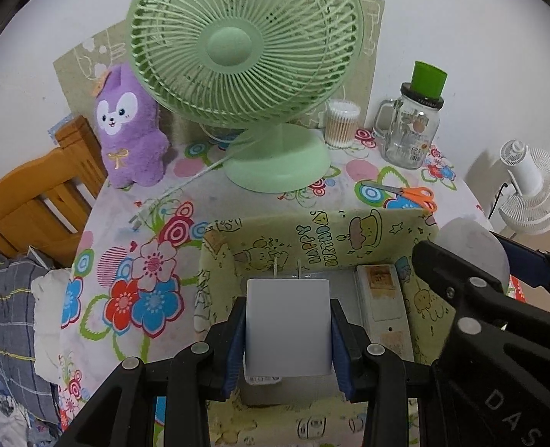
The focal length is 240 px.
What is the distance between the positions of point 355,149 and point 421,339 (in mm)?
329

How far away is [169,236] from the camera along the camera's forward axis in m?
0.299

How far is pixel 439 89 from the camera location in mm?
244

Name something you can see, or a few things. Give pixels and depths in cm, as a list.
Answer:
- purple plush (130, 127): 29.3 cm
- white plug adapter (287, 326): 9.5 cm
- green fan (244, 70): 16.2 cm
- cotton-swab jar (342, 122): 35.9 cm
- flowered tablecloth (129, 274): 26.6 cm
- yellow cartoon-print box (321, 231): 19.1 cm

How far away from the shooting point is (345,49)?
0.157m

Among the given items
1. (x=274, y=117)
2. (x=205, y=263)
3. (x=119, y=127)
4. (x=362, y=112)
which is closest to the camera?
(x=205, y=263)

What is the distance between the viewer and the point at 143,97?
11.14 inches

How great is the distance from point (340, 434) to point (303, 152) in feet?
1.152

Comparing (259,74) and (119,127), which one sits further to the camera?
(119,127)

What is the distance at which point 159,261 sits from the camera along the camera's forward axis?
10.85 inches

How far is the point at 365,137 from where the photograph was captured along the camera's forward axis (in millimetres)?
421

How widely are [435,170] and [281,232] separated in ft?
1.189

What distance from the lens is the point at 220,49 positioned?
14.3 cm

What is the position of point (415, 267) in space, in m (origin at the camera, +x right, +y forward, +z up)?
(0.069, 0.100, -0.021)

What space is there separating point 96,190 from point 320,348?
1.829 feet

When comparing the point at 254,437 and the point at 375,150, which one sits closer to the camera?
the point at 254,437

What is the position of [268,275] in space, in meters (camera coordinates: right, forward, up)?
(-0.007, 0.238, -0.053)

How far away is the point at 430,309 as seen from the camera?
0.165 m
